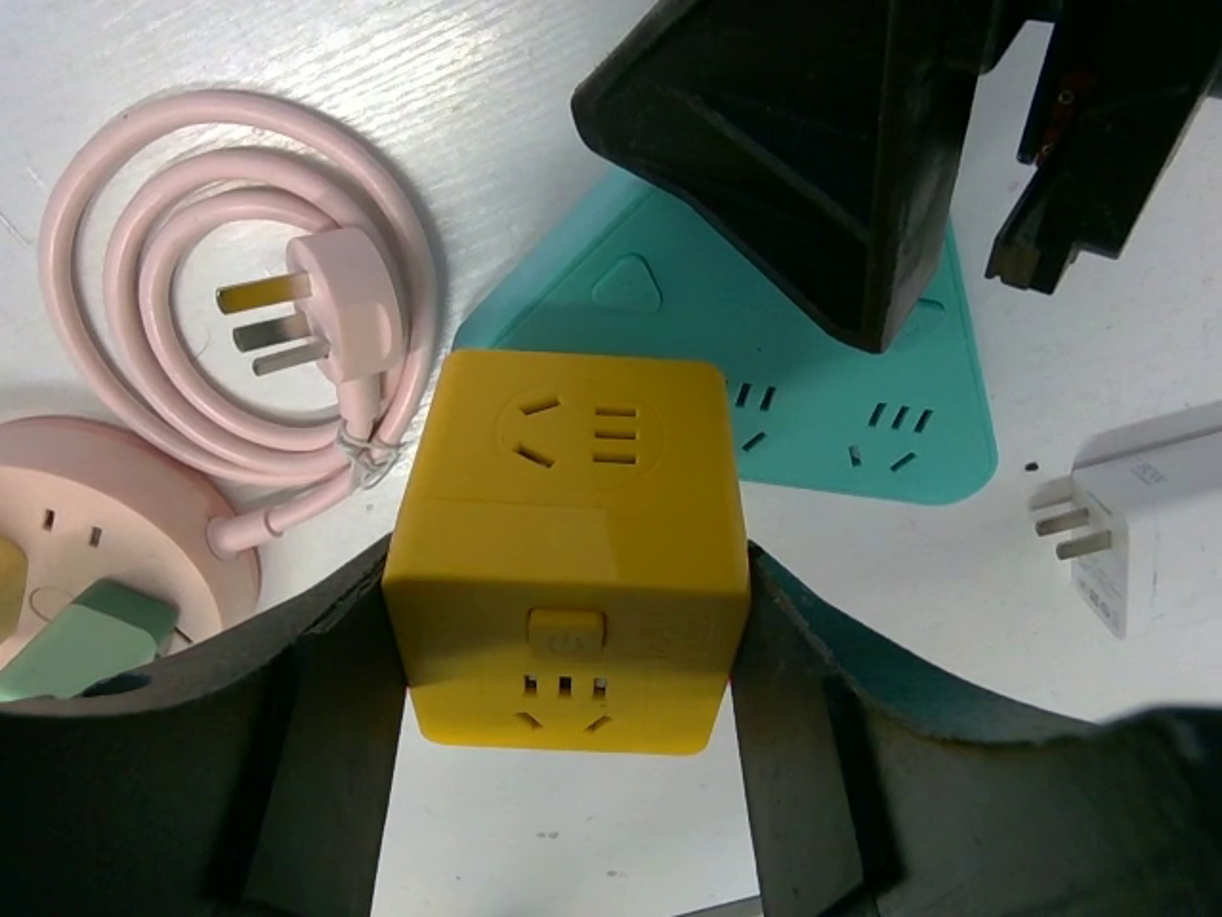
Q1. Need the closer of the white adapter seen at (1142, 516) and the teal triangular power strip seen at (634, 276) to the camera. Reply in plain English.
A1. The nearer to the camera, of the white adapter seen at (1142, 516) and the teal triangular power strip seen at (634, 276), is the teal triangular power strip.

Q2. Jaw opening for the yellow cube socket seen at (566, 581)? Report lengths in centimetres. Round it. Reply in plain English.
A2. The estimated width of the yellow cube socket seen at (566, 581) is 6 cm.

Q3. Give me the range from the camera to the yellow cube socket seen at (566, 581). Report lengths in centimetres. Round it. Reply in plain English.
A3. The distance between the lens and the yellow cube socket seen at (566, 581) is 12 cm.

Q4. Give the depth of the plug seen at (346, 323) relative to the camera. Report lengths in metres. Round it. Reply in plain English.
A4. Measured from the camera, the plug seen at (346, 323) is 0.17 m away.

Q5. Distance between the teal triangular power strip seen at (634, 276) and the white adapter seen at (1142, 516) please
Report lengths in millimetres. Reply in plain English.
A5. The vector from the teal triangular power strip seen at (634, 276) to the white adapter seen at (1142, 516) has a length of 167 mm.

